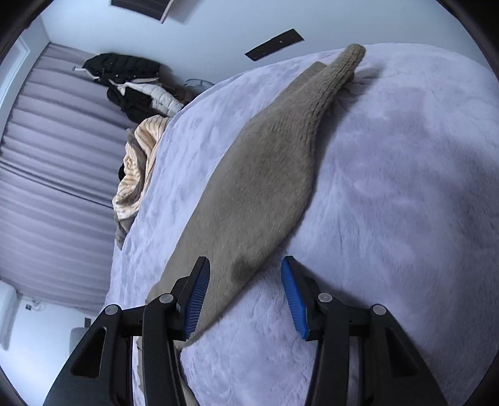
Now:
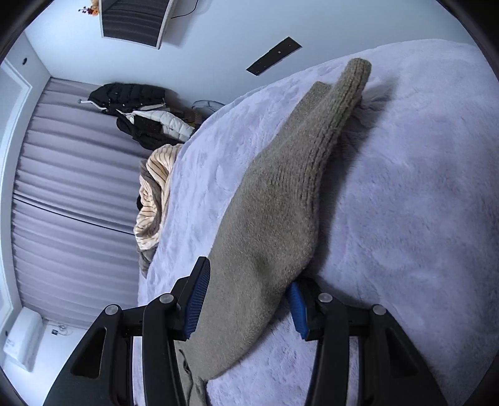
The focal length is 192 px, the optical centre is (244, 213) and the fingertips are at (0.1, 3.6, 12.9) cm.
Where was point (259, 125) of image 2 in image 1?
[259, 93]
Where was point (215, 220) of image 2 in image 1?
[203, 178]
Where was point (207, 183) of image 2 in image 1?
[199, 143]
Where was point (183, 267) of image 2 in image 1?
[163, 231]
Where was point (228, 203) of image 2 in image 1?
[220, 158]
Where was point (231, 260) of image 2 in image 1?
[219, 209]
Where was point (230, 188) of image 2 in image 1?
[223, 146]
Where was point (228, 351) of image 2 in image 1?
[210, 304]
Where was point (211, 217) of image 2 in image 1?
[200, 175]
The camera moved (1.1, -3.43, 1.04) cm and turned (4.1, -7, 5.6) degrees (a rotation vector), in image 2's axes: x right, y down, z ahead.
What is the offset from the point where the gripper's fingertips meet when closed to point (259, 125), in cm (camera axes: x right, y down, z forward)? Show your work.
In image 1: (259, 93)
Lens distortion: too large to triangulate
Depth by eye ~ 17.8 cm
Right of the camera ~ 1.6 cm
Down from the camera ~ -8.8 cm
Offset = (right, down, depth) - fingertips = (1.6, -8.8, 17.8) - (0.1, 3.6, 12.9) = (1.5, -12.4, 4.9) cm
Between the fingers? no
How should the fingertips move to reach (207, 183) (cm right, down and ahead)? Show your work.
In image 1: (199, 143)
Lens distortion: too large to triangulate
Depth by eye ~ 26.5 cm
Right of the camera = (x - centre x) * depth / focal length = (207 - 244) * 26.5 / 192 = -5.1 cm
Down from the camera = (y - centre y) * depth / focal length = (183 - 213) * 26.5 / 192 = -4.1 cm
Offset = (right, down, depth) - fingertips = (-5.1, -4.1, 26.5) - (0.1, 3.6, 12.9) = (-5.2, -7.7, 13.6) cm
Between the fingers? no
